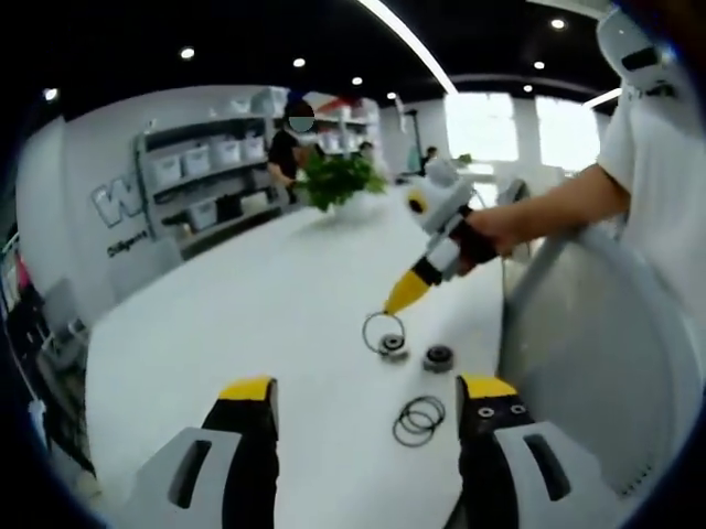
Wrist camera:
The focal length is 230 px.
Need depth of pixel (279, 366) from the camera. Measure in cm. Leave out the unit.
30.8
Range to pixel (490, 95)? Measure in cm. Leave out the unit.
333.3
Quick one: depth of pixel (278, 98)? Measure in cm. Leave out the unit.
217.8
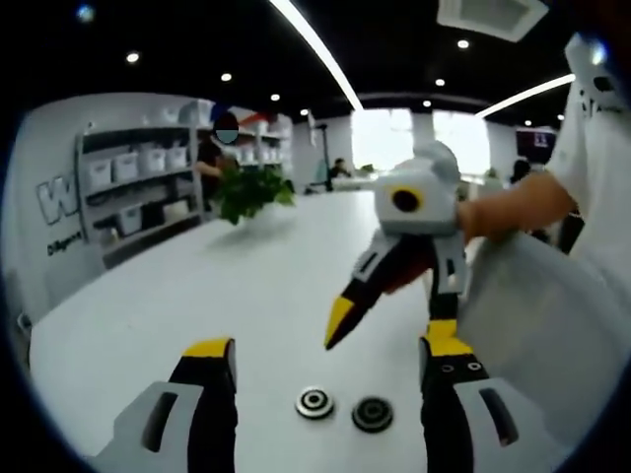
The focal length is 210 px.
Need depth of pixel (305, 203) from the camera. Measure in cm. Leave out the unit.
150.8
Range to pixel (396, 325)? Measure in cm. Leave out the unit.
31.0
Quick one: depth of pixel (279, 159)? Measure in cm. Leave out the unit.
408.3
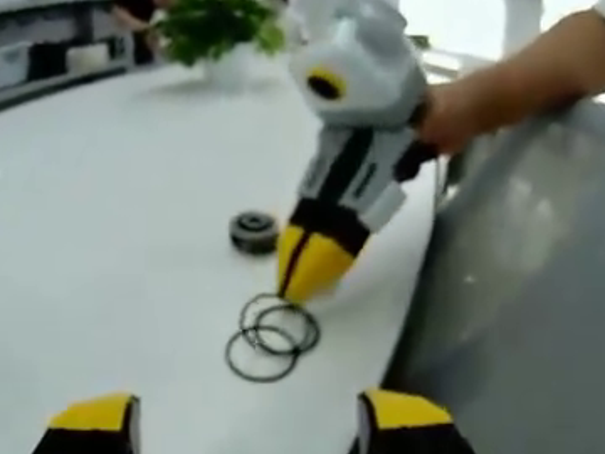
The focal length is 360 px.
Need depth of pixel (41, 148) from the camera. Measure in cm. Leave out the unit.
49.1
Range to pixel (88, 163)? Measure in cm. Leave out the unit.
43.9
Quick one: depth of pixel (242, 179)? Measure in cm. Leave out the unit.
41.8
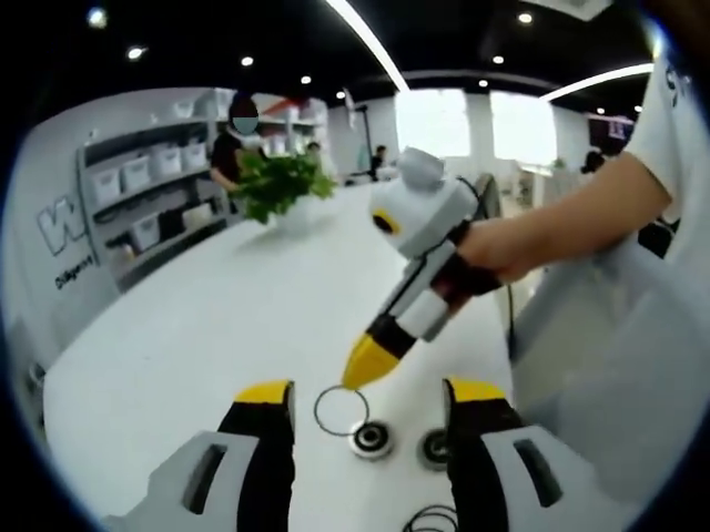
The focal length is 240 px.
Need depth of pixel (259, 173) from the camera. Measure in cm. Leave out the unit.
68.2
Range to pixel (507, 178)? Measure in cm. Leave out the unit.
402.6
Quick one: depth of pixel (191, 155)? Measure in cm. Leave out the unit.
155.4
